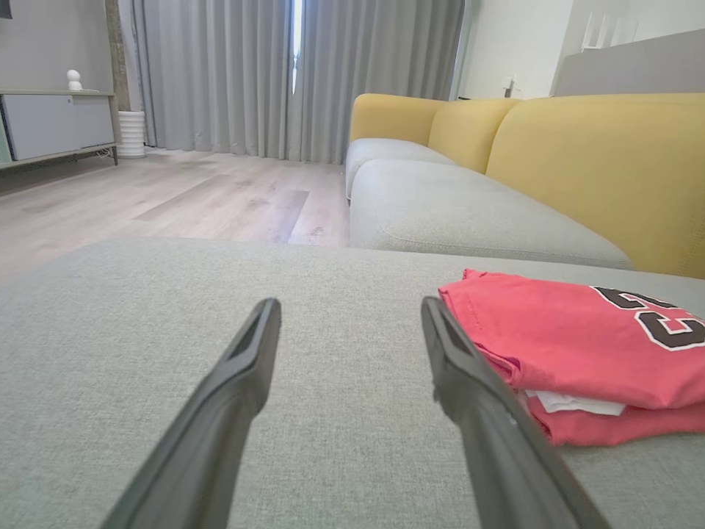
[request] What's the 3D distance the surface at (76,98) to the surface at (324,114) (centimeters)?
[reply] 202.0 cm
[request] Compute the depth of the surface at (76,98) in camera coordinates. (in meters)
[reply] 2.134 m
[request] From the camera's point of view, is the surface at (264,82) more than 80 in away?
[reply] yes
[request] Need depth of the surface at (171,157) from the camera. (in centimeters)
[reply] 315.8 cm
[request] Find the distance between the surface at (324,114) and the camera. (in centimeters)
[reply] 351.5 cm
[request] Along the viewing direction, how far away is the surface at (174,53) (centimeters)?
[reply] 330.2 cm
